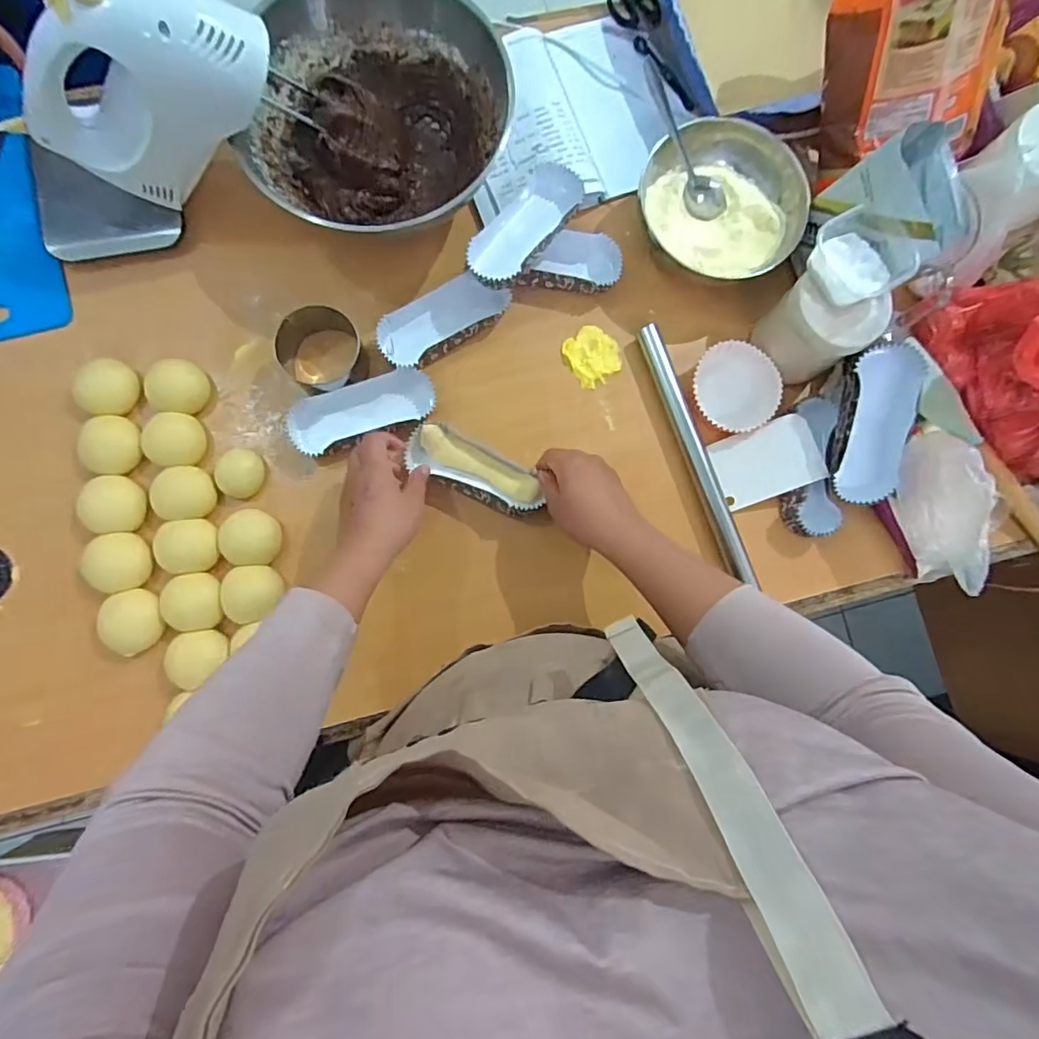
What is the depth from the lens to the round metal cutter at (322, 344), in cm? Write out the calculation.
Opposite edges: (318, 305), (318, 393)
Real size parallel to the image plane ≈ 8.9 cm
Size in the image = 393 − 305 = 88 px
Focal length ≈ 560 px
Depth = focal length × real size ÷ size in the image = 560 × 8.9 ÷ 88 = 56.6 cm
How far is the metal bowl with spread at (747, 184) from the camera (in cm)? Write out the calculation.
Opposite edges: (637, 196), (811, 196)
Real size parallel to the image plane ≈ 18.5 cm
Size in the image = 811 − 637 = 174 px
Depth = focal length × real size ÷ size in the image = 560 × 18.5 ÷ 174 = 59.5 cm
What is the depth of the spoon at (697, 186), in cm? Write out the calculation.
Opposite edges: (651, 59), (706, 221)
Real size parallel to the image plane ≈ 17.8 cm
Size in the image = √((706 − 651)² + (221 − 59)²) = 171 px
Depth = focal length × real size ÷ size in the image = 560 × 17.8 ÷ 171 = 58.3 cm
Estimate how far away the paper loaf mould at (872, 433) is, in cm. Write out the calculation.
Opposite edges: (891, 339), (861, 506)
Real size parallel to the image plane ≈ 16.8 cm
Size in the image = √((891 − 861)² + (506 − 339)²) = 170 px
Depth = focal length × real size ÷ size in the image = 560 × 16.8 ÷ 170 = 55.3 cm
